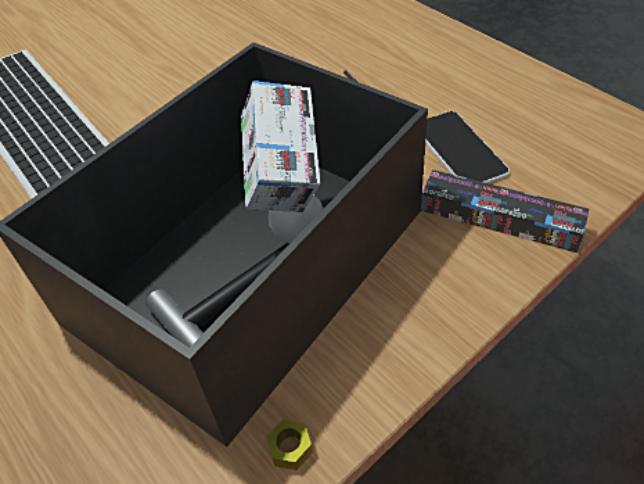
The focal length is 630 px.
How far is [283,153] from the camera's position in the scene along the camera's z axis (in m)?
0.66

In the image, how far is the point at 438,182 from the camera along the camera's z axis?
81.1 centimetres

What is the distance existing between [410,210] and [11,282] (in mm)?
498

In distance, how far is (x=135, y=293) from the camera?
772mm

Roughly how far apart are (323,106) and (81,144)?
1.242ft

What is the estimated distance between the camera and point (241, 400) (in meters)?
0.63

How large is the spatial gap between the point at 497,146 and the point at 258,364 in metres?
0.50

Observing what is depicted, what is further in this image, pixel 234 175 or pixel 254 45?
pixel 234 175

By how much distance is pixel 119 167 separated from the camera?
71.2 cm

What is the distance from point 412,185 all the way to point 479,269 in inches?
5.21

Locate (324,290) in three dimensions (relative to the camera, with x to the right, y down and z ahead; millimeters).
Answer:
(3, 52, 679)

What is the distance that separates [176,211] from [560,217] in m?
0.48

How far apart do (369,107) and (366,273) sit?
20.0 cm

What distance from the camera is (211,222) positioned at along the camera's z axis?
839 mm

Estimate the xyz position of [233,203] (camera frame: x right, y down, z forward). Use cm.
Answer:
(-11.9, -5.3, 85.9)

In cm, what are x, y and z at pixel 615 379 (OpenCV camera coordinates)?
(65.0, 30.4, 137.5)

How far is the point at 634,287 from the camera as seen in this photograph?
1.52 m

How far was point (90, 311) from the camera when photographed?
613 mm

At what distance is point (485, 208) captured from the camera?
2.550ft
